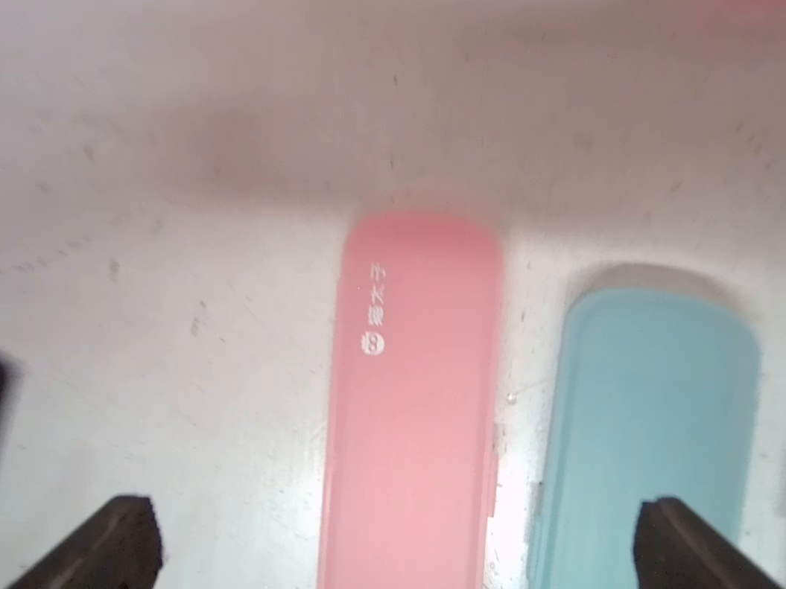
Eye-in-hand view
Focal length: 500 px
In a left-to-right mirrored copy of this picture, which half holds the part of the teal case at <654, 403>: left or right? left
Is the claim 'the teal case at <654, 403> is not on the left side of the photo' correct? yes
